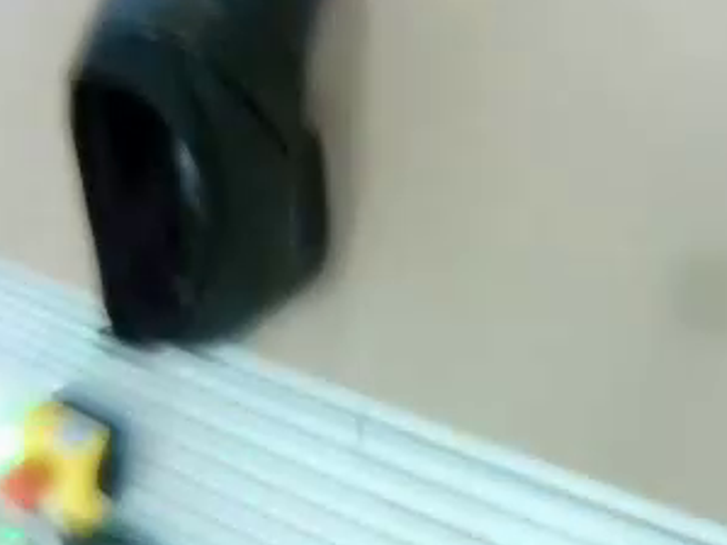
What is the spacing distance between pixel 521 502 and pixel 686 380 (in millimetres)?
244

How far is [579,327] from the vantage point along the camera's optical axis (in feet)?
1.086

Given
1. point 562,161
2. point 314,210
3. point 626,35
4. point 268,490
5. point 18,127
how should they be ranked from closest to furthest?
point 626,35, point 562,161, point 314,210, point 18,127, point 268,490

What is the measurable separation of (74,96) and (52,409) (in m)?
0.468

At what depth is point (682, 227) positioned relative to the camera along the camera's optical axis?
29.9 cm

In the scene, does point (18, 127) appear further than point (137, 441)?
No

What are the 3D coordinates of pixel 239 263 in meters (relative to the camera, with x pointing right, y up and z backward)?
(-0.044, 0.003, -0.313)

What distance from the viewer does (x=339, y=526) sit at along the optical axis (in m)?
0.624

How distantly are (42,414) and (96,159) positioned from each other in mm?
448

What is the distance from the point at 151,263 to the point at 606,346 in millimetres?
173

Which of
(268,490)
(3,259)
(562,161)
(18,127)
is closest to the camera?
(562,161)

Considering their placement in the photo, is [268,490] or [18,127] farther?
[268,490]

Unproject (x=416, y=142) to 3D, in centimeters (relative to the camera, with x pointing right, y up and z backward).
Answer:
(2.0, 5.1, -34.1)

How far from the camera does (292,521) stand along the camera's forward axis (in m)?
0.647

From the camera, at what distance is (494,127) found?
0.324m

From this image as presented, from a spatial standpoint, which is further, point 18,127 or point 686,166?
point 18,127

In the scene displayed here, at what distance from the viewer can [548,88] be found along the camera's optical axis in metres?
0.308

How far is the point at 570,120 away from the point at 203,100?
128 millimetres

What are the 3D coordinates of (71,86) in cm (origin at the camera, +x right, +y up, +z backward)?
(-10.1, 6.5, -29.0)

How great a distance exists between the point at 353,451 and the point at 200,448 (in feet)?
0.477

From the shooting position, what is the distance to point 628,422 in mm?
333

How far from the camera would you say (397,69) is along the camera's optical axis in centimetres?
33.5

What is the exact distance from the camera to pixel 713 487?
0.323 metres
